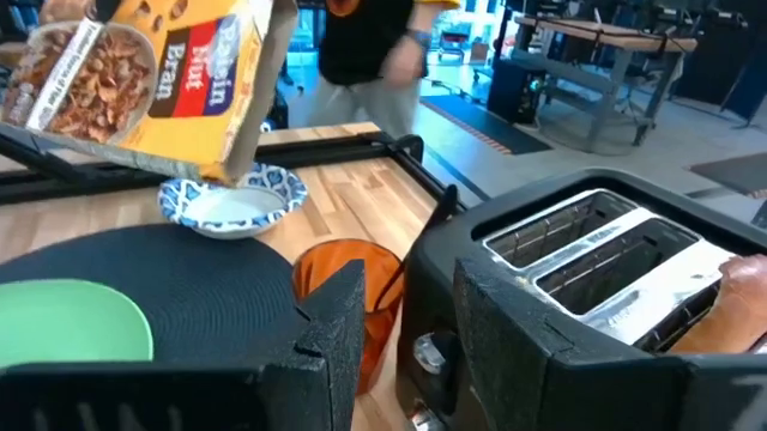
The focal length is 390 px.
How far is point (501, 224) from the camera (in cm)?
29.0
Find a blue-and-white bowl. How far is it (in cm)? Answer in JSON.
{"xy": [270, 193], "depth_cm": 57.9}
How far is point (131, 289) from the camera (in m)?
0.42
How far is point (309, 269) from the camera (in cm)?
32.0
